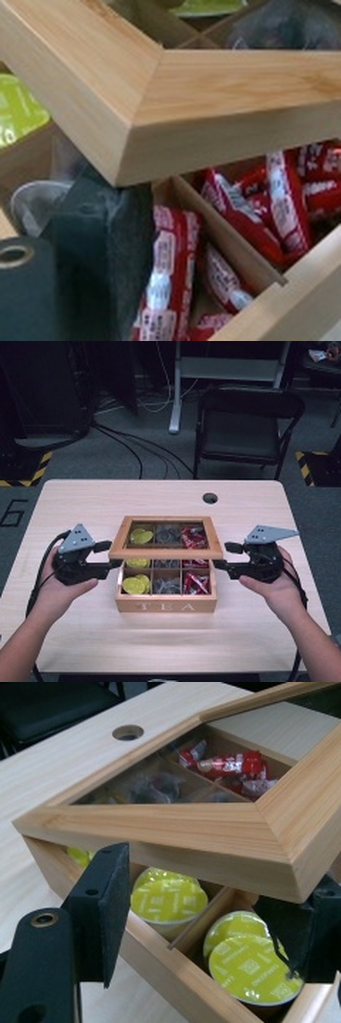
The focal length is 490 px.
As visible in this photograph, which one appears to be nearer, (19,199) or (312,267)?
(312,267)

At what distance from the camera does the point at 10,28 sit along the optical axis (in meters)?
0.09

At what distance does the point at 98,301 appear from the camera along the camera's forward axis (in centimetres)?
7.3

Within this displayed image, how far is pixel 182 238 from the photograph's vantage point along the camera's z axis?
202 mm

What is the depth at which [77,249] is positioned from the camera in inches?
2.82

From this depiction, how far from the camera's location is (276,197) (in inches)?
8.21

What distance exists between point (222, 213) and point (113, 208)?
14.6cm

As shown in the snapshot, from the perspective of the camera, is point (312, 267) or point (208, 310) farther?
point (208, 310)

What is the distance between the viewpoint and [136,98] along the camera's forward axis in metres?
0.08

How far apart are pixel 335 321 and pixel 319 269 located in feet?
0.24

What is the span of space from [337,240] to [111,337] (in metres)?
0.14

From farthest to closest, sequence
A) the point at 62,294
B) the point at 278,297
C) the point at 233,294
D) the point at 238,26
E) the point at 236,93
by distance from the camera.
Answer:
the point at 238,26, the point at 233,294, the point at 278,297, the point at 236,93, the point at 62,294

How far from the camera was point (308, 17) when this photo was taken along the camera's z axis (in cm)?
28.5

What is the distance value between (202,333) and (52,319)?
0.16 meters

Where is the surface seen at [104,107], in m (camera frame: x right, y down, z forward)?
(-0.009, -0.009, 0.073)

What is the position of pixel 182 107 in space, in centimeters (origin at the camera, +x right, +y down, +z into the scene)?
(0.2, -1.0, 7.8)

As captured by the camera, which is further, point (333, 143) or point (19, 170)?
point (19, 170)

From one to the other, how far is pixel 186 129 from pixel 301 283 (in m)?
0.12

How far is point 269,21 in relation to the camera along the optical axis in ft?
0.95

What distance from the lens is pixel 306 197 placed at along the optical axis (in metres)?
0.22

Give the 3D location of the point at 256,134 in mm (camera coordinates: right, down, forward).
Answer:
(16, -7, 90)

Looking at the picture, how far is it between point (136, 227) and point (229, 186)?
0.482 feet

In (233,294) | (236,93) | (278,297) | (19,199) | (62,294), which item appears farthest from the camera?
(19,199)
